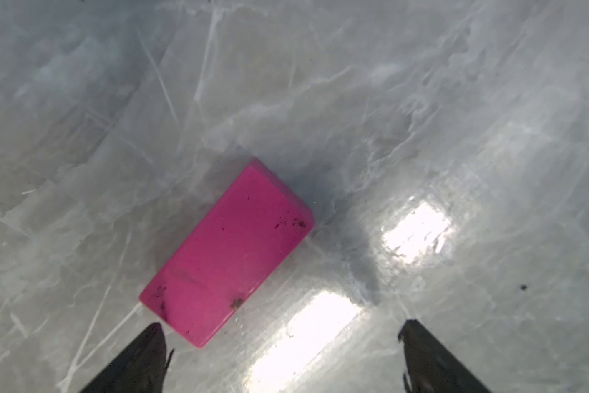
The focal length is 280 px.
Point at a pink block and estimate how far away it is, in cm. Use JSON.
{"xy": [258, 221], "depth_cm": 9.1}
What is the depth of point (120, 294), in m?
0.113
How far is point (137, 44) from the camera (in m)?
0.096
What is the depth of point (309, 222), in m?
0.091
